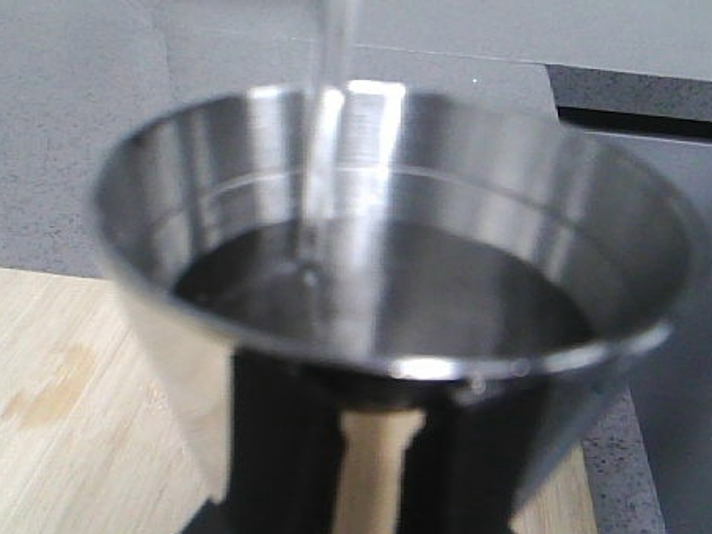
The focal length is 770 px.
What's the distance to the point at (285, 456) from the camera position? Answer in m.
0.07 m

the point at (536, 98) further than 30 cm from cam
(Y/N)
Y

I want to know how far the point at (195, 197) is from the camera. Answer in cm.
11 cm

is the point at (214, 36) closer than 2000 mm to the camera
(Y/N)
Y

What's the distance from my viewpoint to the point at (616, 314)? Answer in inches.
4 in

